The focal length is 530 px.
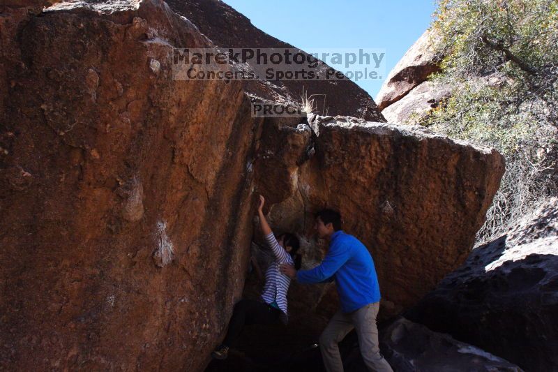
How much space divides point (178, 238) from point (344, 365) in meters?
1.92

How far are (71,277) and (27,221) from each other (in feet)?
1.20

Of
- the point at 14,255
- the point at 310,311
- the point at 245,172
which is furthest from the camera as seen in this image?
the point at 310,311

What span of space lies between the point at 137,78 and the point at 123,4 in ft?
1.41

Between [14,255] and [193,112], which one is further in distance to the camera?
[193,112]

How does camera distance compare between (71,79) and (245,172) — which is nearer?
(71,79)

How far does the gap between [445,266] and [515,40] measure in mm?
6249

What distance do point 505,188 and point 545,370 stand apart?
4.16 m

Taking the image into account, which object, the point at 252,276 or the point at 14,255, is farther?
the point at 252,276

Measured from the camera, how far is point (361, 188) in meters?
4.18

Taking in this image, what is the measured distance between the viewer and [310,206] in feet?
13.9

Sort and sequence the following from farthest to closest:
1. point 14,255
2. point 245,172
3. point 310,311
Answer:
point 310,311 > point 245,172 > point 14,255

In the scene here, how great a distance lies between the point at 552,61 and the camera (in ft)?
28.5

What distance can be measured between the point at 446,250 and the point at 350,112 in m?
3.59

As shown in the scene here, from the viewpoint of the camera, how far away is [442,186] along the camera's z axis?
13.7ft

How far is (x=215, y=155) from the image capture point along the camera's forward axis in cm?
346

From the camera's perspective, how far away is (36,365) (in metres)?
2.48

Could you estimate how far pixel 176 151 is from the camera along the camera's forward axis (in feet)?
10.2

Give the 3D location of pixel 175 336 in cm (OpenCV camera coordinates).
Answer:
(-63, 92, 323)

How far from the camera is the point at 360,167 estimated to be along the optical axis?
161 inches

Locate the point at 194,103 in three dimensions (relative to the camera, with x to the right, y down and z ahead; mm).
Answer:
(-488, -478, 3094)

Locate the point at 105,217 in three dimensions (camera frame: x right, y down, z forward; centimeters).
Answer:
(-90, 16, 276)

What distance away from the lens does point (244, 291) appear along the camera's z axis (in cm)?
451
